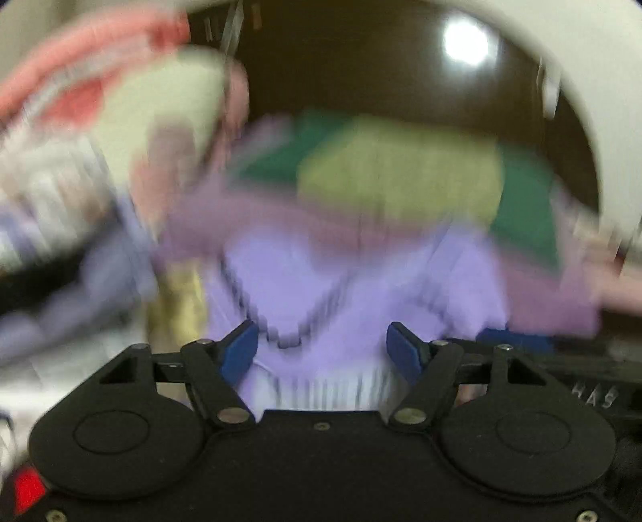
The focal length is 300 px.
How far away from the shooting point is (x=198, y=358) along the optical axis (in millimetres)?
89

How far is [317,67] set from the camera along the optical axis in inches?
22.32

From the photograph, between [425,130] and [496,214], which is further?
[425,130]

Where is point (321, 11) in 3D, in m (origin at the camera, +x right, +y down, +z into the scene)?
(-0.004, -0.580, 0.528)

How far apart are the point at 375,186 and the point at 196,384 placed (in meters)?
0.321

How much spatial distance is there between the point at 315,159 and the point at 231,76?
1.032ft

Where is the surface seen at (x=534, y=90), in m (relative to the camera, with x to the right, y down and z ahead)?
(0.464, -0.369, 0.458)

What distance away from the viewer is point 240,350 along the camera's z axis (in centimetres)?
11.4

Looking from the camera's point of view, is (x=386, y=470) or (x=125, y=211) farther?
(x=125, y=211)

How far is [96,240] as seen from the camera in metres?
0.147

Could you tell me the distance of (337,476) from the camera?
0.133 ft

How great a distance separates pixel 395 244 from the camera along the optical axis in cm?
31.7

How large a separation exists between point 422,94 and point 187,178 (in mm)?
482

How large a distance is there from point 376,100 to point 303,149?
0.262 m

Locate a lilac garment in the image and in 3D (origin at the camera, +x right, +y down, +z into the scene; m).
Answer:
(321, 281), at (-0.001, 0.016, 0.212)

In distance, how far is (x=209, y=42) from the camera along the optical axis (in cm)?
61.1

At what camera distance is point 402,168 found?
37.8cm
